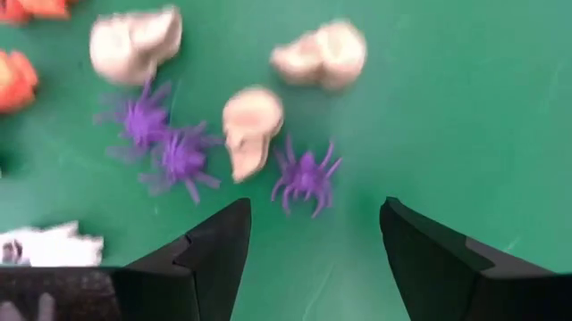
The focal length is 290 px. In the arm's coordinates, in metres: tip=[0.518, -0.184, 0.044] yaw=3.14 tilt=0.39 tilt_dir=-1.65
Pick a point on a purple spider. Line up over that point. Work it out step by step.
Purple spider: at (307, 176)
Where the gripper would land: (311, 204)
Offset right in the image ≈ -0.002 m
Offset up in the image ≈ 0.012 m
Image right, in the arm's axes = (cos(yaw), sin(yaw)) = (cos(3.14), sin(3.14)) = (-1.000, 0.002)
Image up, in the arm's axes = (-sin(yaw), cos(yaw)) = (-0.002, -1.000)
Move = offset right × image right + offset up × image up = -0.002 × (-1.000, 0.002) + 0.012 × (-0.002, -1.000) = (0.002, -0.012) m
Target = tip + move = (0.518, -0.184) + (0.002, -0.012) = (0.520, -0.196) m
Distance to move = √(0.002² + (-0.012)²) = 0.012 m
Lined up before moving (within 0.02 m)? 0.012 < 0.02, so yes
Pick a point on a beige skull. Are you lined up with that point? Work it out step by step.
Beige skull: at (251, 127)
Where the gripper would land: (311, 204)
Offset right in the image ≈ -0.025 m
Offset up in the image ≈ 0.031 m
Image right, in the arm's axes = (cos(yaw), sin(yaw)) = (cos(3.14), sin(3.14)) = (-1.000, 0.002)
Image up, in the arm's axes = (-sin(yaw), cos(yaw)) = (-0.002, -1.000)
Move = offset right × image right + offset up × image up = -0.025 × (-1.000, 0.002) + 0.031 × (-0.002, -1.000) = (0.025, -0.031) m
Target = tip + move = (0.518, -0.184) + (0.025, -0.031) = (0.543, -0.215) m
Distance to move = √(0.025² + (-0.031)²) = 0.040 m
Lined up (within 0.02 m)? 0.040 ≥ 0.02, so no
